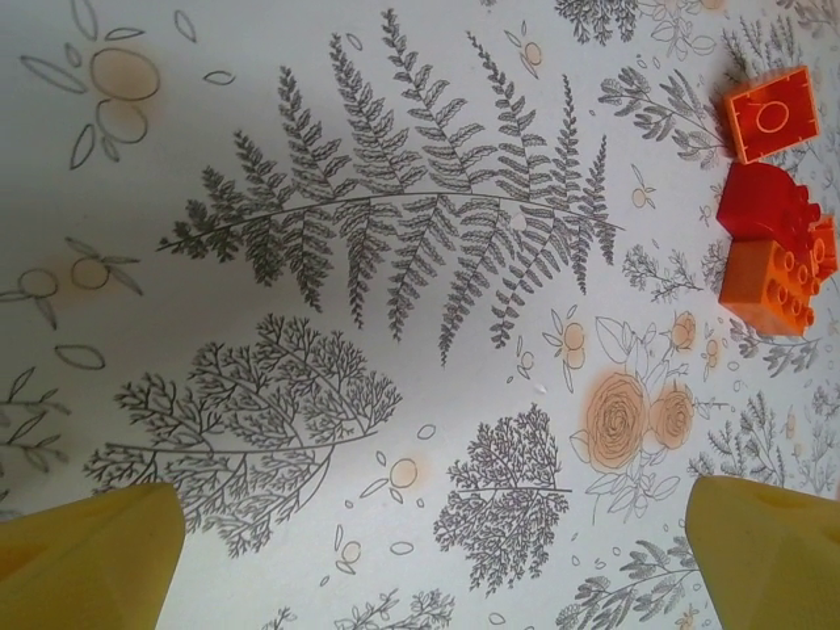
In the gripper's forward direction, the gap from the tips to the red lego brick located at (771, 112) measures 18 centimetres.
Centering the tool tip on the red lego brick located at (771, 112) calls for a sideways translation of 15 centimetres to the right.
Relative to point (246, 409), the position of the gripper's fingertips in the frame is lower.
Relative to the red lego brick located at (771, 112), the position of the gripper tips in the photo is lower.
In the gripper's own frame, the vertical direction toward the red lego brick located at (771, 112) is up.
